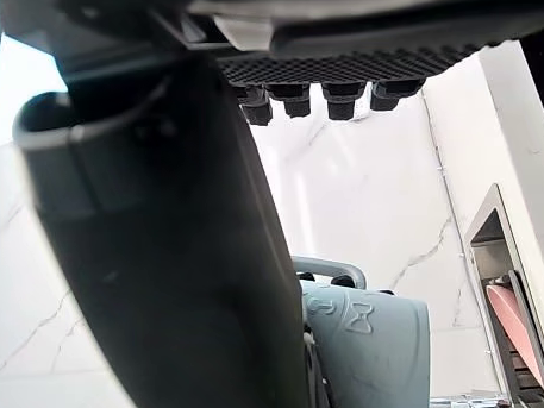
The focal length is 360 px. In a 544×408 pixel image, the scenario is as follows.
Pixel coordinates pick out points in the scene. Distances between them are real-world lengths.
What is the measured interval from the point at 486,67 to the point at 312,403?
35.1 cm

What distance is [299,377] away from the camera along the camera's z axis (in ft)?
0.263

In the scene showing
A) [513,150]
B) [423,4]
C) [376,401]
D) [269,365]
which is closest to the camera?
[423,4]

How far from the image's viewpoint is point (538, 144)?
28.9 cm

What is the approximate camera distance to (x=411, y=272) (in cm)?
81.2

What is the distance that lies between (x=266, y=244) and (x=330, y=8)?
1.60 inches

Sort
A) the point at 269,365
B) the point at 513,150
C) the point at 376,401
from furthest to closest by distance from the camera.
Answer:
the point at 513,150, the point at 376,401, the point at 269,365

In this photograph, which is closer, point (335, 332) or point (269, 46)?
point (269, 46)

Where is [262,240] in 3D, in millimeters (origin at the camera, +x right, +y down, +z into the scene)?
(-2, 7, 66)

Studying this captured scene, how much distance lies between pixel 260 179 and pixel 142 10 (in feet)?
0.105

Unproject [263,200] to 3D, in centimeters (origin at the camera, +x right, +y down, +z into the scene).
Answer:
(-0.2, -0.1, 6.9)

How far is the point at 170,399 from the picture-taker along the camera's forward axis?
67mm

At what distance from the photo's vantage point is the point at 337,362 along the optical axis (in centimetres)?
15.3

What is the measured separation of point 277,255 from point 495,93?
34.2 cm

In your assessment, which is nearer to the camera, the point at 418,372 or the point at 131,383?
the point at 131,383

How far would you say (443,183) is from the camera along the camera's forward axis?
827 mm

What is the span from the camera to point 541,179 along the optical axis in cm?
28.3

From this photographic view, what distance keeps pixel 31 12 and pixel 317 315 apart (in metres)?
0.147

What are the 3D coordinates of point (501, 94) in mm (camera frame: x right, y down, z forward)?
(217, -104, 311)

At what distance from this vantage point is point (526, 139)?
0.294 metres

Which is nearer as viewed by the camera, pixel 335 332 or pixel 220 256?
pixel 220 256

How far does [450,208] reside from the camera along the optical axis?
31.77 inches

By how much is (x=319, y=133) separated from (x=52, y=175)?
1.000 m
